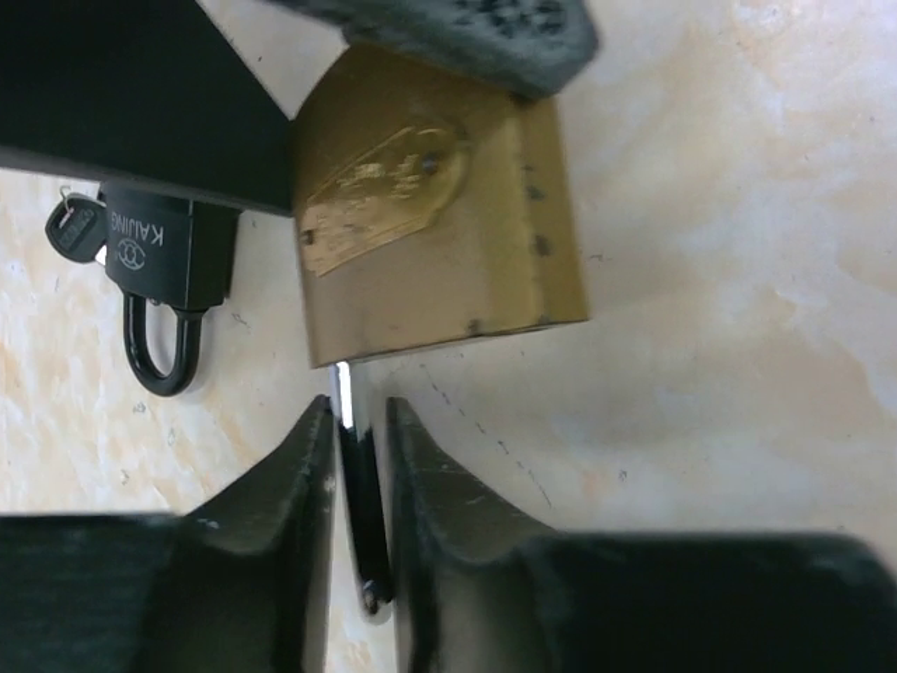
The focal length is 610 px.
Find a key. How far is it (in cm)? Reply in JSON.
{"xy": [77, 230], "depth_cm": 24.6}
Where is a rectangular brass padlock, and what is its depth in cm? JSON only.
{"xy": [432, 192], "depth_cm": 8.1}
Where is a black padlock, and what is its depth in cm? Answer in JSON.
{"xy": [171, 234], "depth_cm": 19.4}
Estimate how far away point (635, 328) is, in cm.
12.8
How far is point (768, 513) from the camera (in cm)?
11.6
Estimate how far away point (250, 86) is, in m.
0.13
